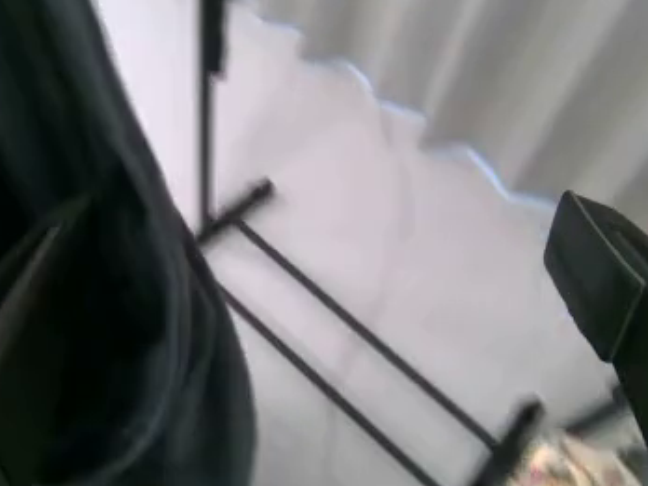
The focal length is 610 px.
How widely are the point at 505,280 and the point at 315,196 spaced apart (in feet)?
1.528

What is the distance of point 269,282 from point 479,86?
0.656 meters

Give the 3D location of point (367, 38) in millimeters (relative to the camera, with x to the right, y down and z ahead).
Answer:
(110, -533, 1556)

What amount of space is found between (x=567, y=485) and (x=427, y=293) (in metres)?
0.696

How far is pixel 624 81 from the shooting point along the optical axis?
1.178 metres

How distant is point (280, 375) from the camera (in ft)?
3.772

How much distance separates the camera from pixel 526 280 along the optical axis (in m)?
1.385

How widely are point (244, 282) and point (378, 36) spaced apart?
28.74 inches

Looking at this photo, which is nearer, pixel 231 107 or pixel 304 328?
pixel 304 328

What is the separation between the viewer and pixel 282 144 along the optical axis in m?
1.474

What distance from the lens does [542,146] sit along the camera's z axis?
1.362 metres

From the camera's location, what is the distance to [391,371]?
3.932 feet

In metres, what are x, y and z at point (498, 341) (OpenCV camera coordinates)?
(0.359, 0.204, 1.288)

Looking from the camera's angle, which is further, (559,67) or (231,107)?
(231,107)

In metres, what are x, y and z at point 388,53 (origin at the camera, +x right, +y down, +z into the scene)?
(0.156, -0.474, 1.499)

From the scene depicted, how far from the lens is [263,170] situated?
55.86 inches

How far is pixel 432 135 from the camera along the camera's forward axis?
1509 millimetres

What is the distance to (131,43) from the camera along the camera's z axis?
1.572 meters

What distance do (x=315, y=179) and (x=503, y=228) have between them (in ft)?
1.503

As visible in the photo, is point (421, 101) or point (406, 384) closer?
point (406, 384)

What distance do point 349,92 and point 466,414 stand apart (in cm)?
87.4
